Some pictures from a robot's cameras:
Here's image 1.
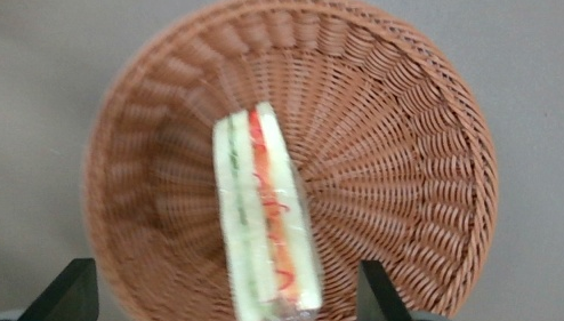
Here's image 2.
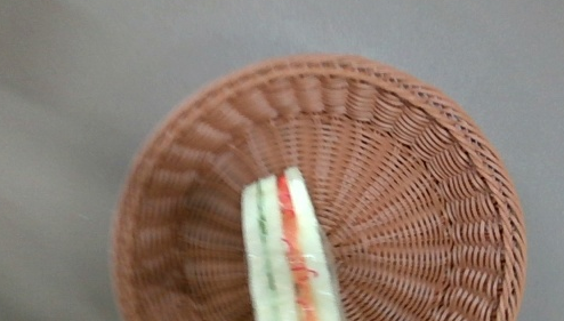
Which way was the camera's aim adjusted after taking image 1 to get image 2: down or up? up
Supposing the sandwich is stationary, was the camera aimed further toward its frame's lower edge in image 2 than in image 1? no
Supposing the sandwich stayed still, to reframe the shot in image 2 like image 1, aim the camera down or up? down
